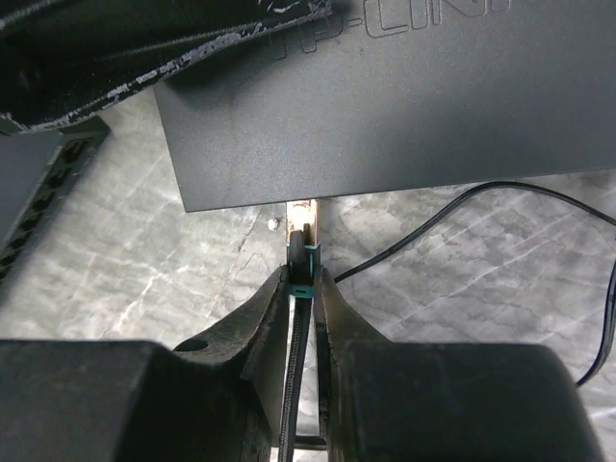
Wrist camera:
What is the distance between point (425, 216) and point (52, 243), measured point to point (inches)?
7.4
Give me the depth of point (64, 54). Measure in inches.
3.5
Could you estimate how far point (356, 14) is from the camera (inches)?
4.0
